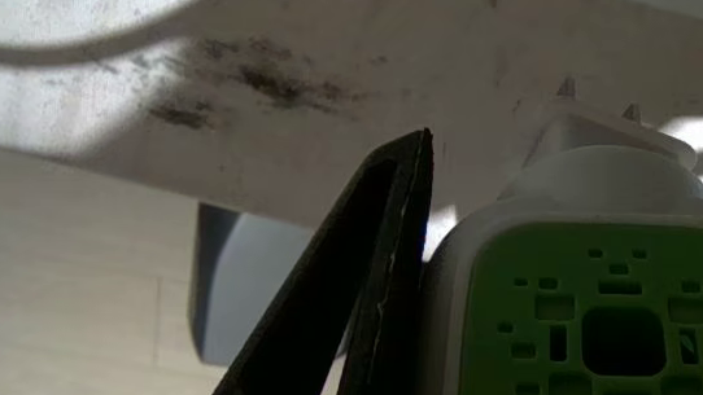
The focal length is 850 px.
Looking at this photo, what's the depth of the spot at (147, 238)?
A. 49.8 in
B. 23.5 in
A
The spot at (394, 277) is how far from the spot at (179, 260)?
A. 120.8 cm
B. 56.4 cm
A
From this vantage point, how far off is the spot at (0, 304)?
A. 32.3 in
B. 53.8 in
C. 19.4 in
B
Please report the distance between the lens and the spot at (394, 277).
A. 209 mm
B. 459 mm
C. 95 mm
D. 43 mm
C
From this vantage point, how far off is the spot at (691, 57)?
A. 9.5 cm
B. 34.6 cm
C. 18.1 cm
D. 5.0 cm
C
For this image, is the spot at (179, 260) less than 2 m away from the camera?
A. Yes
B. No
A
